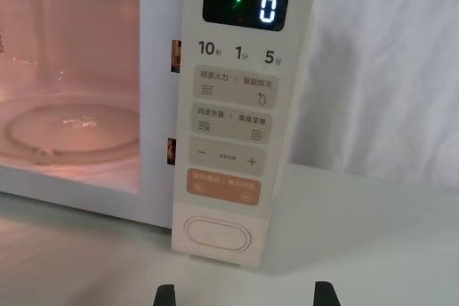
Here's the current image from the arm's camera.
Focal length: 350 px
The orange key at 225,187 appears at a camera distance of 277 mm.
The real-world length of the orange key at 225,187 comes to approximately 59 mm.
